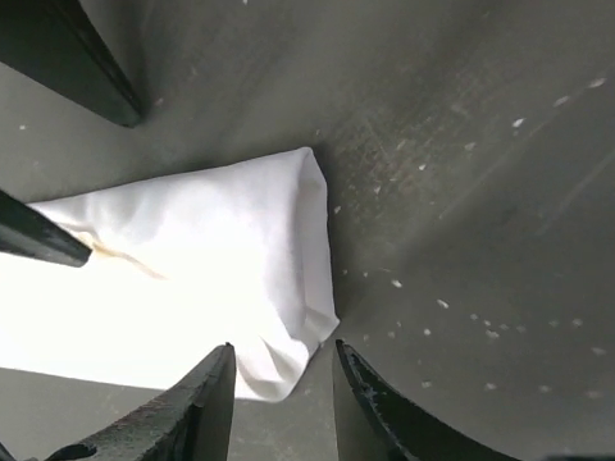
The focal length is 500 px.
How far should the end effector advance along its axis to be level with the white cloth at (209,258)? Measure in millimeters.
That'd be 35 millimeters.

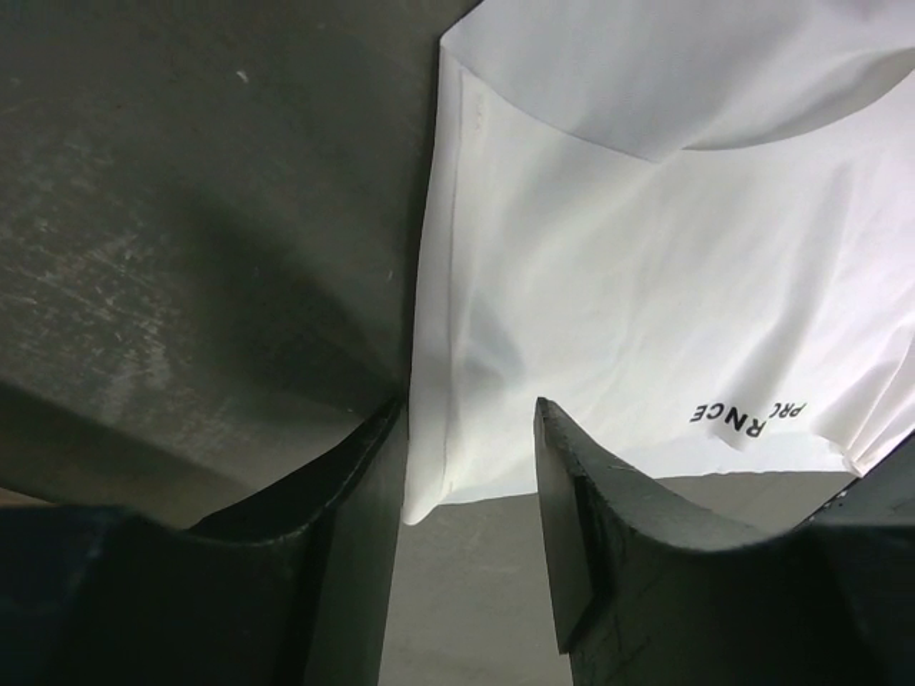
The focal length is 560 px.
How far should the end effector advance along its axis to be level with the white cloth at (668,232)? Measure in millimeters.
That'd be 41 millimeters.

